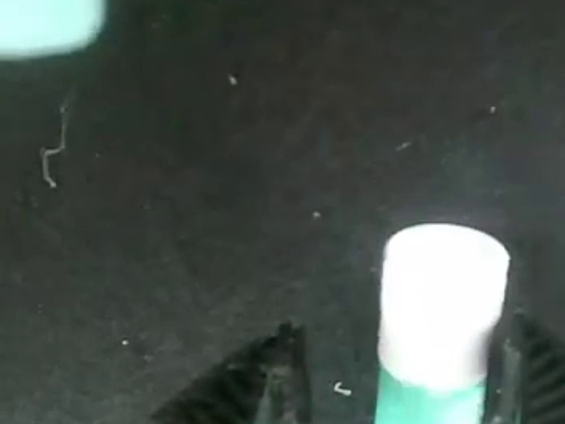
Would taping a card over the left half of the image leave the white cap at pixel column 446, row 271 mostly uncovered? yes
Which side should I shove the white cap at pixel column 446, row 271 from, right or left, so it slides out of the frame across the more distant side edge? right
